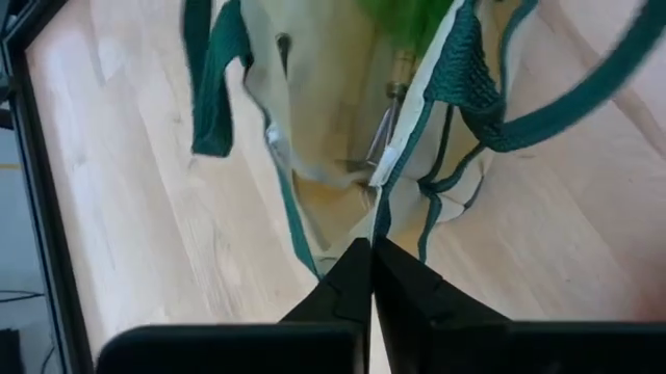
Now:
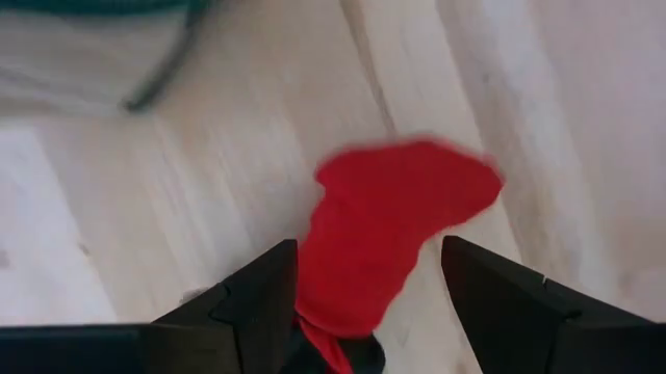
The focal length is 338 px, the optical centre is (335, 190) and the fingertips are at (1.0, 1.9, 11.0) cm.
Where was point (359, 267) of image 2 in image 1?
out of view
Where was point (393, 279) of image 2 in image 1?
out of view
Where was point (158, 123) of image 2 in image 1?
[468, 226]
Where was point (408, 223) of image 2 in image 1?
out of view
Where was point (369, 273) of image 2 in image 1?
out of view
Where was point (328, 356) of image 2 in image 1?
out of view
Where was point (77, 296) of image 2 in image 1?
out of view
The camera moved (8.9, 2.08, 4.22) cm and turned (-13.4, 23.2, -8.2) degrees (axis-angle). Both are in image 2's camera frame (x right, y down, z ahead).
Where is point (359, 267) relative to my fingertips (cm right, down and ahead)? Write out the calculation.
In image 1: out of view, so can't triangulate
Estimated depth ≈ 14.0 cm
Right of the camera = (x - centre x) · depth / focal length = (359 - 335) · 14.0 / 338 = 1.0 cm
Down from the camera = (y - centre y) · depth / focal length = (267 - 190) · 14.0 / 338 = 3.2 cm
From the fingertips = (right, down, depth) - fingertips = (1.0, 3.2, 14.0) - (1.0, 1.9, 11.0) = (0.0, 1.3, 3.0) cm
Is that point where the fingertips would close? no
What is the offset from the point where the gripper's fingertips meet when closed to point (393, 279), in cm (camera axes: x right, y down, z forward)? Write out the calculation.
In image 1: out of view, so can't triangulate
Estimated depth ≈ 14.3 cm
Right of the camera = (x - centre x) · depth / focal length = (393 - 335) · 14.3 / 338 = 2.5 cm
Down from the camera = (y - centre y) · depth / focal length = (279 - 190) · 14.3 / 338 = 3.8 cm
From the fingertips = (right, down, depth) - fingertips = (2.5, 3.8, 14.3) - (1.0, 1.9, 11.0) = (1.5, 1.9, 3.3) cm
Is that point where the fingertips would close? no
